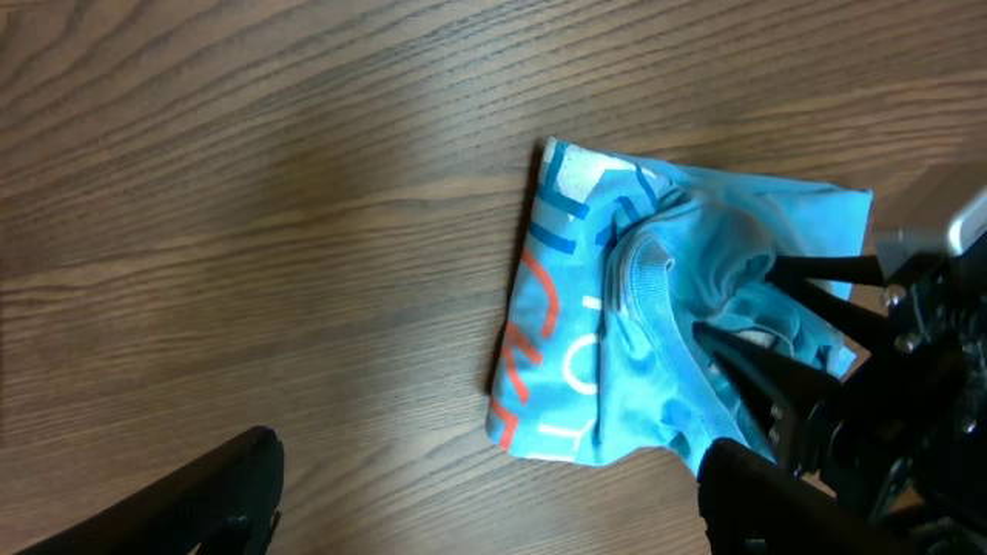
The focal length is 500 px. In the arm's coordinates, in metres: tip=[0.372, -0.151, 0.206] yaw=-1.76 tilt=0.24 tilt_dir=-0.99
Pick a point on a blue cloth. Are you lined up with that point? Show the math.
Blue cloth: at (656, 239)
Spot straight below the gripper: (431, 232)
Gap right in the picture ≈ 0.125 m
Gap up in the picture ≈ 0.000 m
Picture right, in the arm's axes = (cos(yaw), sin(yaw)) = (cos(-1.76), sin(-1.76)) = (-0.188, -0.982)
Picture up, in the arm's axes = (-sin(yaw), cos(yaw)) = (0.982, -0.188)
Move = gap right × picture right + gap up × picture up = 0.125 × (-0.188, -0.982) + 0.000 × (0.982, -0.188) = (-0.024, -0.123) m
Target = tip + move = (0.372, -0.151) + (-0.024, -0.123) = (0.348, -0.274) m
Length of the move = √((-0.024)² + (-0.123)²) = 0.125 m
Lined up (within 0.02 m)? 0.125 ≥ 0.02, so no
